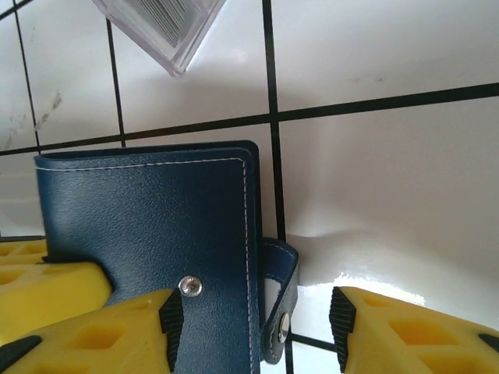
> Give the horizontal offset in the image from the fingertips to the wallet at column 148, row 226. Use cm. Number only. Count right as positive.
-3.7
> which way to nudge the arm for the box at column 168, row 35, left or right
left
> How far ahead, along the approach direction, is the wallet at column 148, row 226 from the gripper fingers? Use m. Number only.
0.022
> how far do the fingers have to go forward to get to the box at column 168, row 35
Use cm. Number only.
8.0
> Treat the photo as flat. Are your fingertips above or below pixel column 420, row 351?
above
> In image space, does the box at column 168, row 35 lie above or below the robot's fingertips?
above
